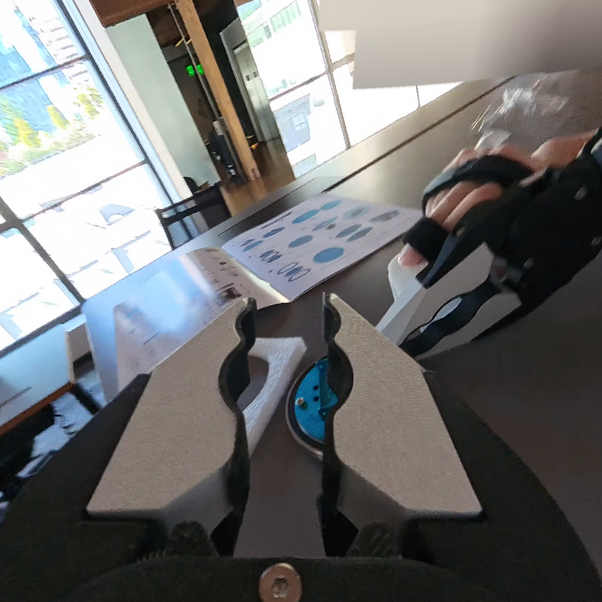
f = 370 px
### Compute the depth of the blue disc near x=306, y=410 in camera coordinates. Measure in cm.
24.3 centimetres

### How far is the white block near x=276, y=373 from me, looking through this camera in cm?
29.5 centimetres

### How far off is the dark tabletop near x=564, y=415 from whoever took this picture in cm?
19.9 centimetres

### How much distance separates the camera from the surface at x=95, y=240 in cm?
328.5 centimetres

